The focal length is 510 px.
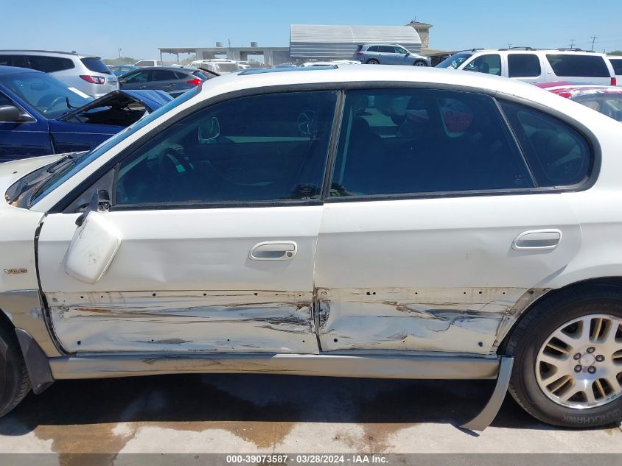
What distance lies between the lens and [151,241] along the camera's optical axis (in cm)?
226

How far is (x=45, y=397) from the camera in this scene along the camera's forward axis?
291 centimetres

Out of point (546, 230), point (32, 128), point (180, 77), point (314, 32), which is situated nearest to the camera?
point (546, 230)

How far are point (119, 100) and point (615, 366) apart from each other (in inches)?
201

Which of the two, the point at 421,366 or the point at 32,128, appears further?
the point at 32,128

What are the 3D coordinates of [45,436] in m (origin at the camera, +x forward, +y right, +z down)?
(2.61, -1.36, 1.04)

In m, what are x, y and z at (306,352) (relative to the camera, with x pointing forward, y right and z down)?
(2.47, -0.02, 0.58)

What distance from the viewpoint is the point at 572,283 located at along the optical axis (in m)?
2.30

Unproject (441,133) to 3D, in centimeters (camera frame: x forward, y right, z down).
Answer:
(248, 63, -48)

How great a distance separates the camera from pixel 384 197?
7.63ft

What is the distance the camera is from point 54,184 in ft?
8.24

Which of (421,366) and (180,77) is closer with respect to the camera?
(421,366)

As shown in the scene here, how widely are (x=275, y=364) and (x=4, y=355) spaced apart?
1.29 meters

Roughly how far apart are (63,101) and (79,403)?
14.4 feet

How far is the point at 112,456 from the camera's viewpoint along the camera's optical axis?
2.48 m

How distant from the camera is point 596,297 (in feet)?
7.65

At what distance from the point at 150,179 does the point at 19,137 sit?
3.57 metres

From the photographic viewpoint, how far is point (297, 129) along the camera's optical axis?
8.16ft

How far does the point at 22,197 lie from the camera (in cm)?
257

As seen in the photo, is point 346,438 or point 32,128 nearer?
point 346,438

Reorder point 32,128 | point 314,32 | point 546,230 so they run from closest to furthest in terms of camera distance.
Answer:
point 546,230 → point 32,128 → point 314,32

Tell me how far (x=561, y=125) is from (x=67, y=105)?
5512 millimetres

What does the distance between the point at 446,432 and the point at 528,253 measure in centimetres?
104
